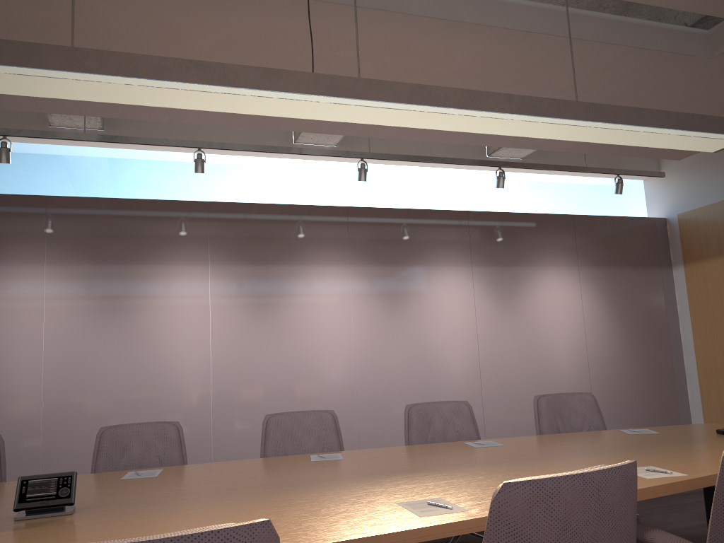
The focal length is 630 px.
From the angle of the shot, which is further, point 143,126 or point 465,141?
point 143,126

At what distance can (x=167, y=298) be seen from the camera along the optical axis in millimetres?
6402

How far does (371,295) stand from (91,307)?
9.62 feet

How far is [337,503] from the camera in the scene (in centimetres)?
222

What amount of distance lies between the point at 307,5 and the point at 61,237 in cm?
428

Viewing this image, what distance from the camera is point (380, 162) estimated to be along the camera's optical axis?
7.71 m

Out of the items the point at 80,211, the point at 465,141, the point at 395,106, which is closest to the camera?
the point at 395,106

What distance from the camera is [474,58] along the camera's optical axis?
155 inches

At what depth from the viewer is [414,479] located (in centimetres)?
261

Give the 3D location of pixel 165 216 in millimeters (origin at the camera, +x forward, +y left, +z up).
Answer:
(6521, 2048, 570)

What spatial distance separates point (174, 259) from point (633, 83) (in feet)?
14.9

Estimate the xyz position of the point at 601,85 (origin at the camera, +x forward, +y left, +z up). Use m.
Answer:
(4.44, -1.69, 1.31)

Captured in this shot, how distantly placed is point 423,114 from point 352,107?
359 mm

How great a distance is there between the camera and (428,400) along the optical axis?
23.5 ft

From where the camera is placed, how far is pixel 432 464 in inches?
117

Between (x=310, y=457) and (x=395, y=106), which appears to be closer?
(x=395, y=106)

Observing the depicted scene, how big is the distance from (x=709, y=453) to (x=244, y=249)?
16.2 ft

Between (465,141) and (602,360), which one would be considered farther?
(602,360)

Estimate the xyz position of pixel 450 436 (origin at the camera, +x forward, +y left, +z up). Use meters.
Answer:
(4.20, -0.59, -1.11)

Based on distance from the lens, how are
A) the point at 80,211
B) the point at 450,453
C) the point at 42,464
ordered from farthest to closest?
the point at 80,211 > the point at 42,464 > the point at 450,453

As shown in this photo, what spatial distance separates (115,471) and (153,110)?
8.05 ft

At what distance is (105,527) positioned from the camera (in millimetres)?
2033

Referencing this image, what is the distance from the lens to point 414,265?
7365 millimetres
